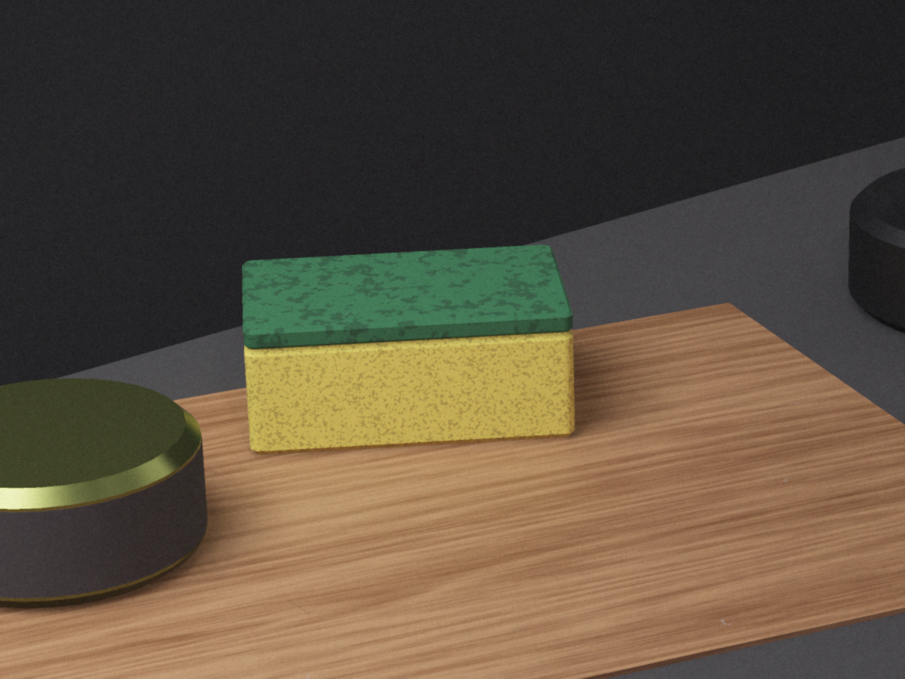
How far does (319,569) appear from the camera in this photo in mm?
787

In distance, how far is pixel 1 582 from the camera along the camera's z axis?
76.4cm

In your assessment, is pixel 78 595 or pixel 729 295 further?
pixel 729 295

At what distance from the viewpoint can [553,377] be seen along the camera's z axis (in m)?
0.857

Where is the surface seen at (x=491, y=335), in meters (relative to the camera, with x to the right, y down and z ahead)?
(0.011, -0.001, 0.852)

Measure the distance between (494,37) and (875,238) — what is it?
0.487m

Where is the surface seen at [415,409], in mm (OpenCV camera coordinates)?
(-11, 21, 858)

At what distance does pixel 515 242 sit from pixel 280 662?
0.719m

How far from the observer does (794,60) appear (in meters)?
1.524

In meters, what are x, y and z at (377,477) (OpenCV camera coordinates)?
(-0.022, 0.040, 0.843)

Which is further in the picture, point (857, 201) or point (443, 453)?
point (857, 201)

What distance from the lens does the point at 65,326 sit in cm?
129.3

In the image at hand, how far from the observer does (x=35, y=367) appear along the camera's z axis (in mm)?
1289

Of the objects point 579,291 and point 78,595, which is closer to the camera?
point 78,595

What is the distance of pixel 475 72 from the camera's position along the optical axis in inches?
54.92

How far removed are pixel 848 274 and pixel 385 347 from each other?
195 millimetres

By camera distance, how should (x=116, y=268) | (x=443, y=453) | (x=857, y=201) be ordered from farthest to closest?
(x=116, y=268)
(x=857, y=201)
(x=443, y=453)

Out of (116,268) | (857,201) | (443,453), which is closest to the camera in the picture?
(443,453)

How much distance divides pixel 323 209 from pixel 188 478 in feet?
1.926

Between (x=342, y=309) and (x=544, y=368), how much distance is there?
2.46 inches

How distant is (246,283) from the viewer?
0.884 m

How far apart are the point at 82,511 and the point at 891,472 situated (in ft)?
0.776

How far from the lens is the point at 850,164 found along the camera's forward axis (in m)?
1.109
